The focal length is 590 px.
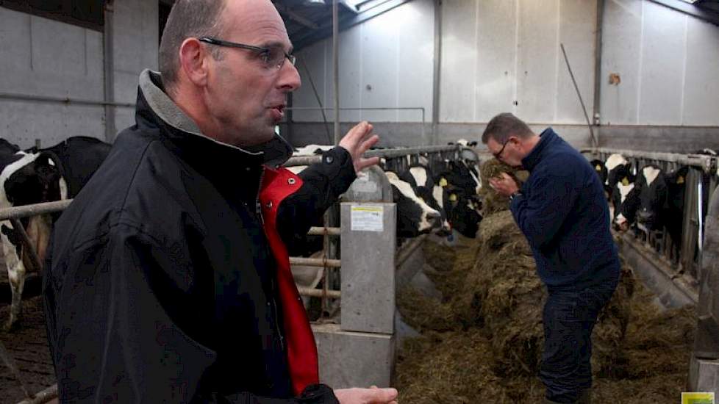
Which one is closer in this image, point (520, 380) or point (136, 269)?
point (136, 269)

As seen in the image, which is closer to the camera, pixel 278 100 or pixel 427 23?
pixel 278 100

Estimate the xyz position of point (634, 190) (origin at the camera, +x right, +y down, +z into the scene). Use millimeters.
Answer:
(3193, -132, 6883)

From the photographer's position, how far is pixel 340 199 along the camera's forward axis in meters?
4.09

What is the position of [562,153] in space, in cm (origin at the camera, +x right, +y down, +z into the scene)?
(109, -26, 321)

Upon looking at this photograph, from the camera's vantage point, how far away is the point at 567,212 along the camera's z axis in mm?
3088

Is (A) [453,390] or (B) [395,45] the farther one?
(B) [395,45]

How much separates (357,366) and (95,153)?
306cm

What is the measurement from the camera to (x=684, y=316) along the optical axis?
16.8 ft

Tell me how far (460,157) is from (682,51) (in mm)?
7463

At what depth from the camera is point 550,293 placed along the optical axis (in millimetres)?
3285

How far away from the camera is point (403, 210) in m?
5.21

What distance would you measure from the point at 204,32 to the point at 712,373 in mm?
3114

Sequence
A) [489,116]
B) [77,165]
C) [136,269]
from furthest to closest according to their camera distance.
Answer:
[489,116] > [77,165] > [136,269]

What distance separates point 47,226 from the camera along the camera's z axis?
4.96m

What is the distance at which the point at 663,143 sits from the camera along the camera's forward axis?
14719mm

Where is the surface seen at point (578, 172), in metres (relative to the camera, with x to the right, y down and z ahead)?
(1.17, -0.16, 3.16)

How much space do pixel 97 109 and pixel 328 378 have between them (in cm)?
717

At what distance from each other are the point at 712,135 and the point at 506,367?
13223 millimetres

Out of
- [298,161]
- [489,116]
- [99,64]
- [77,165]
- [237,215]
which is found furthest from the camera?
[489,116]

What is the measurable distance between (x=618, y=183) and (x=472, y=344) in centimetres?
425

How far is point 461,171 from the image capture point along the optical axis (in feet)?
27.9

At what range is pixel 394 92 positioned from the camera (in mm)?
16328
